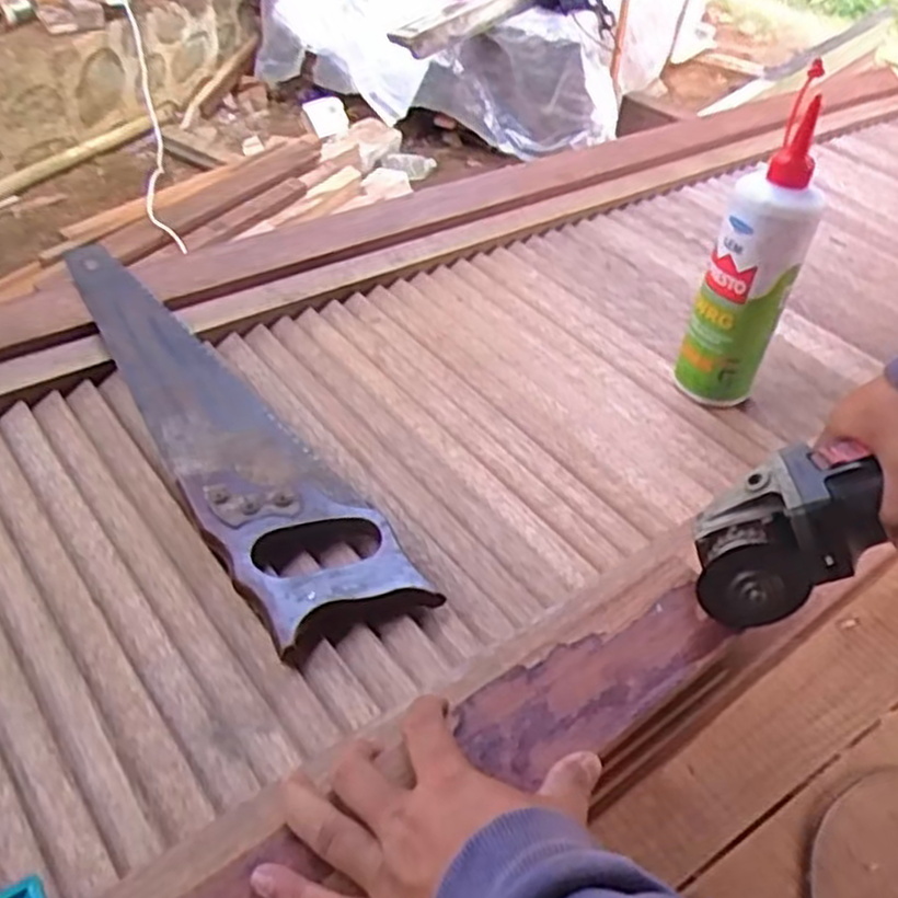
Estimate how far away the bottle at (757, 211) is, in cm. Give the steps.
Endpoints: (821, 59), (693, 401)
Actual size ≈ 28.5 cm
Size in the image = sqrt((821 - 693)^2 + (401 - 59)^2) = 365 px
Focal length ≈ 830 px
Depth = focal length * actual size / size in the image = 830 * 28.5 / 365 = 64.8 cm
